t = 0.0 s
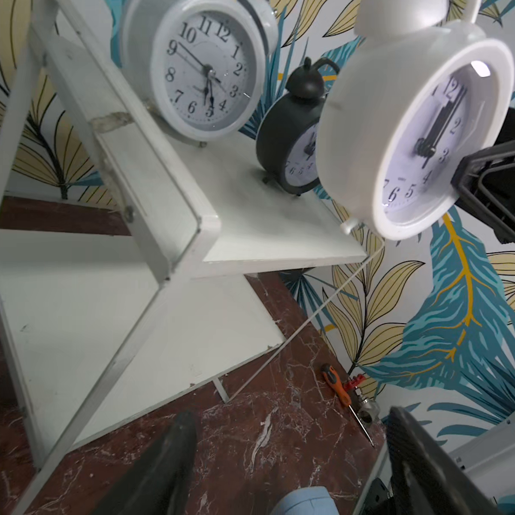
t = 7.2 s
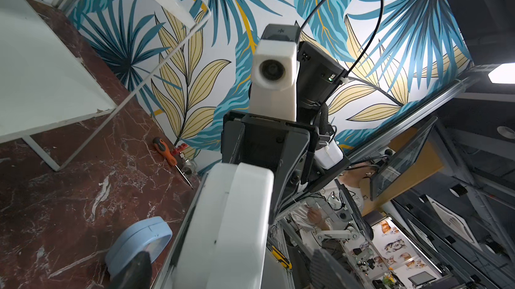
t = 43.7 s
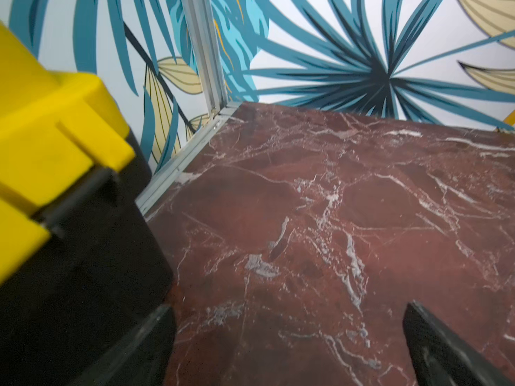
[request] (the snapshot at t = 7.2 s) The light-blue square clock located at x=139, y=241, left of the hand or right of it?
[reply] Left
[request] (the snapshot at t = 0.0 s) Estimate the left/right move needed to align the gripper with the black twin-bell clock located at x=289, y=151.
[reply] Left 0.1 cm
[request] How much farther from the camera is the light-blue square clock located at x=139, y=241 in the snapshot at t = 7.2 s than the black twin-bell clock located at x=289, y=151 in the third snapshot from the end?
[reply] 5.5 cm
